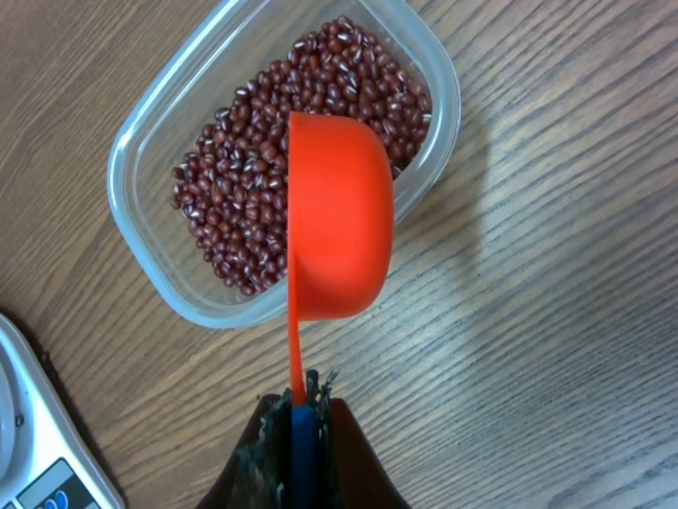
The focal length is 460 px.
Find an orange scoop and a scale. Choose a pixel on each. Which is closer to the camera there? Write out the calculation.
Orange scoop: pixel (339, 181), depth ≈ 11.5 cm
Scale: pixel (44, 471), depth ≈ 32.8 cm
Depths: 11.5 < 32.8
Answer: orange scoop
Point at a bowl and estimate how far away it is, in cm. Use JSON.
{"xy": [245, 36], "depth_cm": 20.4}
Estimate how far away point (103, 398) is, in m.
0.332
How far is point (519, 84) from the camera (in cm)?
21.8
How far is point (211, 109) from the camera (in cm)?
23.0
